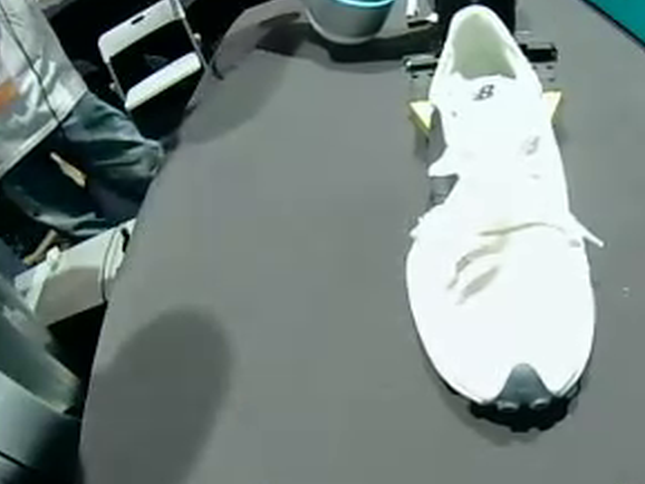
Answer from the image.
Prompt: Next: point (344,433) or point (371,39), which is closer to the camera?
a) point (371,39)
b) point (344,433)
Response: b)

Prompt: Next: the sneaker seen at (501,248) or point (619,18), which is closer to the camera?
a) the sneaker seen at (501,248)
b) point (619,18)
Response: a)

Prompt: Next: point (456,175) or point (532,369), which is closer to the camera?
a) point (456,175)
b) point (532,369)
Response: b)

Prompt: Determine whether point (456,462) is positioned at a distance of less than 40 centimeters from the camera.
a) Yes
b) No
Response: a)

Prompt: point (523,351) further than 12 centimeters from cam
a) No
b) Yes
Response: b)

